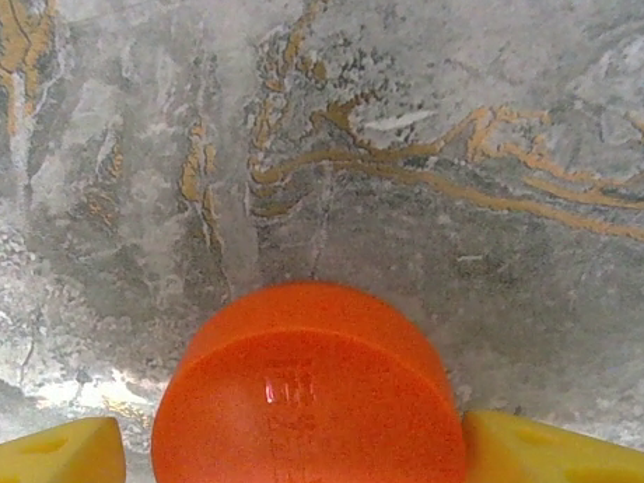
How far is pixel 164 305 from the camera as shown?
0.326 feet

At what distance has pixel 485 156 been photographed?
8.9 cm

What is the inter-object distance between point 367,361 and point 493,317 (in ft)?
0.096

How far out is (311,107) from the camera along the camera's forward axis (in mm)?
87

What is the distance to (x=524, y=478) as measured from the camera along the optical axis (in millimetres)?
72

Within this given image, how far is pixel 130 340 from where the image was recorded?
10.2 centimetres

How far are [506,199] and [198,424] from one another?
2.40 inches

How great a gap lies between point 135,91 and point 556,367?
87 millimetres

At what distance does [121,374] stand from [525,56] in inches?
3.56

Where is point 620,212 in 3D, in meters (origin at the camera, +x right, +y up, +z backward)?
(0.048, 0.005, -0.091)

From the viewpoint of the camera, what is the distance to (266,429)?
0.084 m

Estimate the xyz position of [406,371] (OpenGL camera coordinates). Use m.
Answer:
(0.012, -0.019, -0.080)

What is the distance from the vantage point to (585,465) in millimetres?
74

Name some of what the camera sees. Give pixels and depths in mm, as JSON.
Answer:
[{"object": "flat-lying cap", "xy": [308, 436], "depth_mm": 84}]

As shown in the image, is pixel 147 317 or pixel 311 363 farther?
pixel 147 317

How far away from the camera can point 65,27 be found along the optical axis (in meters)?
0.085

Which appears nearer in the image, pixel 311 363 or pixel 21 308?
pixel 311 363

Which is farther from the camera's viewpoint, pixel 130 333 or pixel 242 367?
pixel 130 333
